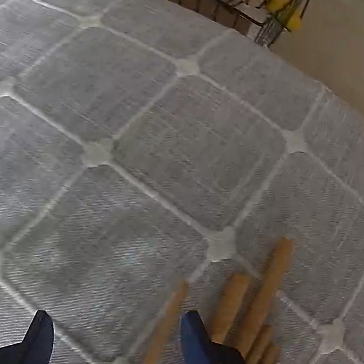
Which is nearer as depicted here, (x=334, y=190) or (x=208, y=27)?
(x=334, y=190)

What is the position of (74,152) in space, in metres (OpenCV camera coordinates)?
(-0.049, -0.015, 0.147)

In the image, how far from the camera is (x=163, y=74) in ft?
0.572

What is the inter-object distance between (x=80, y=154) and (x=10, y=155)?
1.36 inches

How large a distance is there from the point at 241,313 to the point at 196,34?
0.162 meters

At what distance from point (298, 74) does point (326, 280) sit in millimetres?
126

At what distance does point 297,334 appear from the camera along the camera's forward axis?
13.0 cm

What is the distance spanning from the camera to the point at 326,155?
6.79 inches

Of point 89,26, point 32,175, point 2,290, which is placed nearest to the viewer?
point 2,290

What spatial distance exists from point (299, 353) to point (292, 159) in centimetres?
9.4

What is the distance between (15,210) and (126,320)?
0.227ft

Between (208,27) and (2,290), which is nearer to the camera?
(2,290)

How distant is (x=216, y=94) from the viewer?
17.4cm

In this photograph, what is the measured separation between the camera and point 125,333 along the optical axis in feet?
0.392

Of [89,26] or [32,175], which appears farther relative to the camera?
[89,26]

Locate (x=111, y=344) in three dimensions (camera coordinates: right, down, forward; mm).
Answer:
(-27, 64, 117)

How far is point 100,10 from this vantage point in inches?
7.52

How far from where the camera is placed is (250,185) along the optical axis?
0.510 feet

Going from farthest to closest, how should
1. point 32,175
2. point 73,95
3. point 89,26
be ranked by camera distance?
point 89,26 → point 73,95 → point 32,175

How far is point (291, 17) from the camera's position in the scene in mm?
566

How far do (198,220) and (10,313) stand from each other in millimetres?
91

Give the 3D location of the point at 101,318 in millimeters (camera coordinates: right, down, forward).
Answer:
(-32, 55, 120)

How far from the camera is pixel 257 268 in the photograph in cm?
13.9
